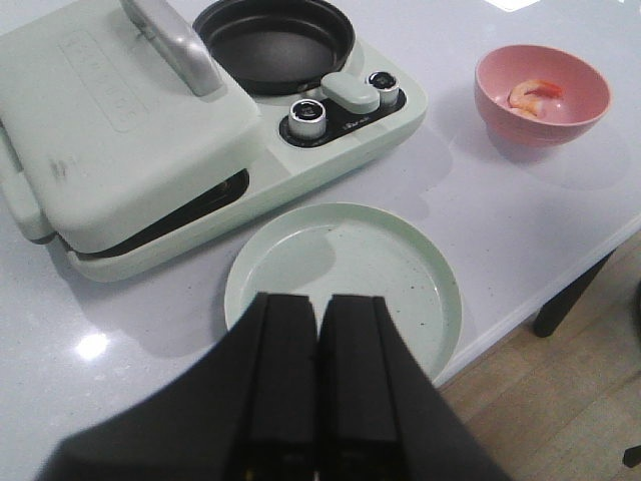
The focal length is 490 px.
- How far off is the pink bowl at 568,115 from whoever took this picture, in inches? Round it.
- about 21 inches
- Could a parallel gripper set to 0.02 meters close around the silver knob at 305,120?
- no
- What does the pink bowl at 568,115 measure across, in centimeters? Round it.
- about 13 centimeters
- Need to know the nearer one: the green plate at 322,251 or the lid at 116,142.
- the lid
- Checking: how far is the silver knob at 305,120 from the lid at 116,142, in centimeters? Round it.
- about 15 centimeters
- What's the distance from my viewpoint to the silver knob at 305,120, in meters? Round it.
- about 0.42 meters
